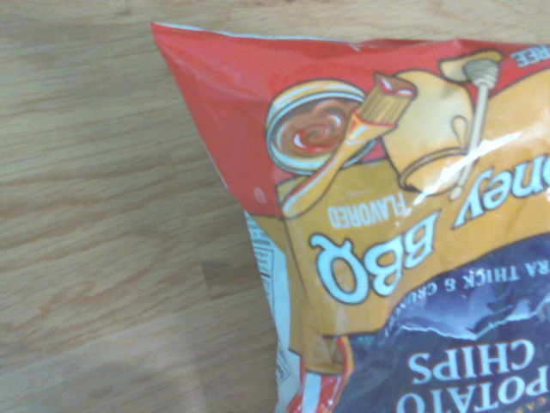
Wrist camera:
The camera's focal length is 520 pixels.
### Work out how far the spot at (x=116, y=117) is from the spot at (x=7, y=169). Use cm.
Just about 4.0 cm.

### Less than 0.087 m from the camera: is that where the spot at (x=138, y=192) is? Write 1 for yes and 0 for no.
0

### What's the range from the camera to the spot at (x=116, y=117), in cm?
I'd estimate 19.1 cm.

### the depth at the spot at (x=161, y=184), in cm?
It's roughly 19.3 cm from the lens.

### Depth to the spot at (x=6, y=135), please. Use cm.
I'd say 17.7 cm.

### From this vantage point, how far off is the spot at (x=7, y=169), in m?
About 0.175 m.

